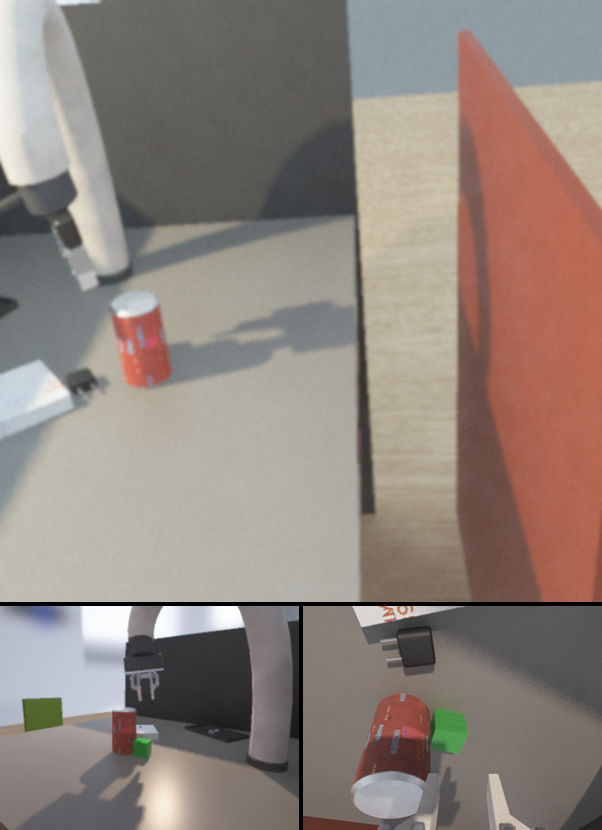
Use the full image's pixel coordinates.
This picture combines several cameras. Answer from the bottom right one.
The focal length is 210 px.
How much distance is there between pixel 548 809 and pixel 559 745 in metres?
0.216

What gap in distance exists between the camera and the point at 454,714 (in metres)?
0.274

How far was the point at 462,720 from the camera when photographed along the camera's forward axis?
0.269m

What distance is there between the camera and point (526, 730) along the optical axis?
0.313 meters

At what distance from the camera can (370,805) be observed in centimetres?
17.9

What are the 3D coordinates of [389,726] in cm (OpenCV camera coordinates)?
(-6.0, 0.9, 20.2)

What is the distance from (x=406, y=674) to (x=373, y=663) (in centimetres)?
3.5

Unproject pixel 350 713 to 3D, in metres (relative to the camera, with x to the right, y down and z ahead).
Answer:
(-0.126, -0.006, 0.266)

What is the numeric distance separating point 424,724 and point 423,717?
0.033 ft

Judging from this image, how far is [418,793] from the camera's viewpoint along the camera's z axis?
0.175 meters

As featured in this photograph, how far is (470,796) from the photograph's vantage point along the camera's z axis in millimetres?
409

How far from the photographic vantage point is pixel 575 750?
0.354m

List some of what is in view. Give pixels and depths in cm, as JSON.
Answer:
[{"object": "can", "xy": [394, 759], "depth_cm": 17.2}, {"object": "charger", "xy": [413, 646], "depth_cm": 20.2}, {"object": "block", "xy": [447, 731], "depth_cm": 24.5}]

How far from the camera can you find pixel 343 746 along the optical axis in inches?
11.76
